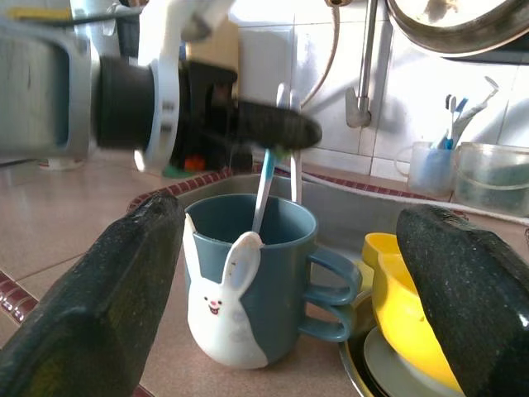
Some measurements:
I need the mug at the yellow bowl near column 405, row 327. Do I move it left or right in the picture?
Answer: Right.
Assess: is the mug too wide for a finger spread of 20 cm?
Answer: Nope.
